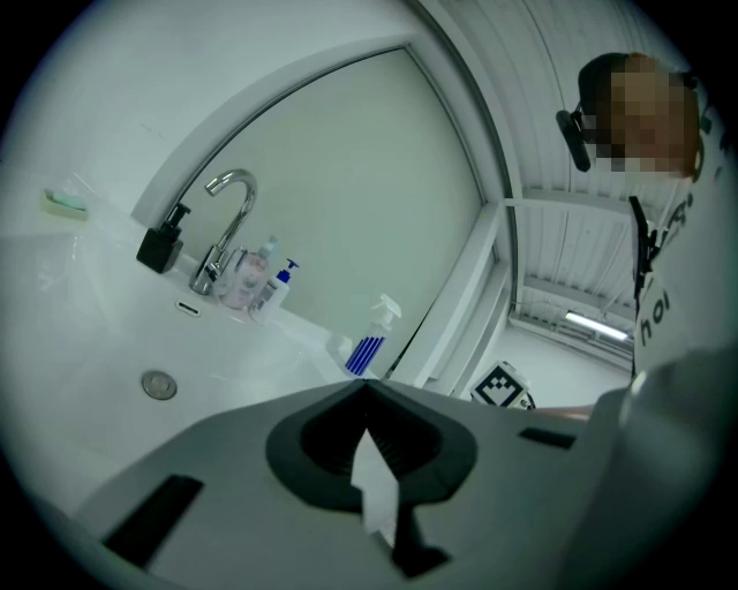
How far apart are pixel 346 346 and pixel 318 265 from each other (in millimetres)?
353

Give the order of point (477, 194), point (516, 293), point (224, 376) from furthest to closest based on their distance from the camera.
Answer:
point (516, 293), point (477, 194), point (224, 376)

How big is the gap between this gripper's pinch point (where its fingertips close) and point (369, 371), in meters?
0.464

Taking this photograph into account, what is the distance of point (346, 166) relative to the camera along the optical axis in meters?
0.654

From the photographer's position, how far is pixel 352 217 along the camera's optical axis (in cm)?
74.7

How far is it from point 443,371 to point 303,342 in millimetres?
1996

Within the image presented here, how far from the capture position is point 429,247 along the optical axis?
3.762ft

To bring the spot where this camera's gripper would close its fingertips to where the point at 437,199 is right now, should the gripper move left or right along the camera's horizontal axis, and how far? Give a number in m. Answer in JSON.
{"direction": "right", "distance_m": 0.476}

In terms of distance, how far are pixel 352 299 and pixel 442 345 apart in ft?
2.836

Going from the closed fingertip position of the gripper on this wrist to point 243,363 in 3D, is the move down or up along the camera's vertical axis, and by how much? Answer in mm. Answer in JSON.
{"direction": "down", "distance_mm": 109}

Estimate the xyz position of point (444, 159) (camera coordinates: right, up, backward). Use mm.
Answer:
(554, 952, -1006)

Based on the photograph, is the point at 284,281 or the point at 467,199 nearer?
the point at 284,281

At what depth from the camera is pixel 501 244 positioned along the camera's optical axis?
1918mm

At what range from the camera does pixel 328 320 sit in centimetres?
82.9

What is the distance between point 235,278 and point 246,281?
2.4cm

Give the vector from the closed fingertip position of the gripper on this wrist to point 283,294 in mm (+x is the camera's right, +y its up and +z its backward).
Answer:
(-207, 48, -279)

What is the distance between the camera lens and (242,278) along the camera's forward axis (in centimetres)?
33.9

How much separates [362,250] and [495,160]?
1.603 m

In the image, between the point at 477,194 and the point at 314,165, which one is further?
the point at 477,194

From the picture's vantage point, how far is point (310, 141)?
1.751ft

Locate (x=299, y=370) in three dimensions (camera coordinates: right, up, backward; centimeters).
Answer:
(-16.9, -19.5, -39.6)

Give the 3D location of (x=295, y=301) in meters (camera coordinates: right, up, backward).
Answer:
(-0.299, -0.038, -0.701)

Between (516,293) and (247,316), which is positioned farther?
(516,293)

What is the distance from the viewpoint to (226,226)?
18.37 inches

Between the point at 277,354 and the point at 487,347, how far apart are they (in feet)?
9.878

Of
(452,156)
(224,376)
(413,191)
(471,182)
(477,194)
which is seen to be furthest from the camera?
(477,194)

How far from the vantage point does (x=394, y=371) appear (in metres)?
1.298
